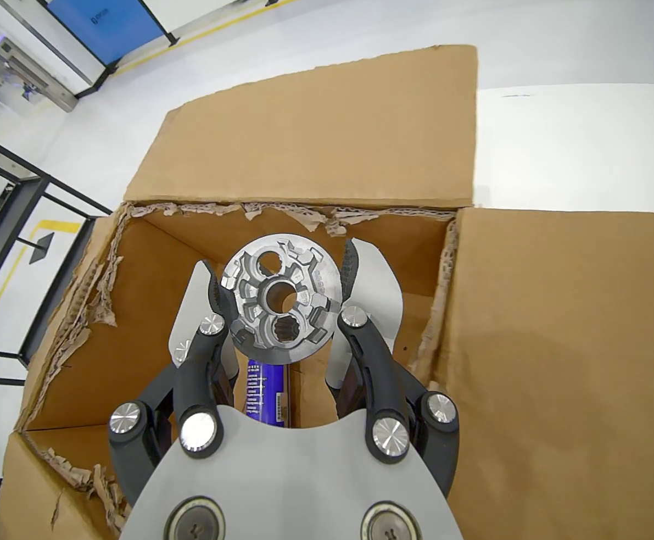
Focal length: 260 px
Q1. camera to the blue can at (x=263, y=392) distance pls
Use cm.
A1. 25 cm.

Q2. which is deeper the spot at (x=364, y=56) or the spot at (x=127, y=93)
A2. The spot at (x=127, y=93).

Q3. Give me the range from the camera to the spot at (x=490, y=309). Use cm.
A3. 12 cm.

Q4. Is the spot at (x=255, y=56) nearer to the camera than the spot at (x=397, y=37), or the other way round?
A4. The spot at (x=397, y=37).

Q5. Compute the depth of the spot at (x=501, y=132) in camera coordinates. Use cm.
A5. 31 cm.

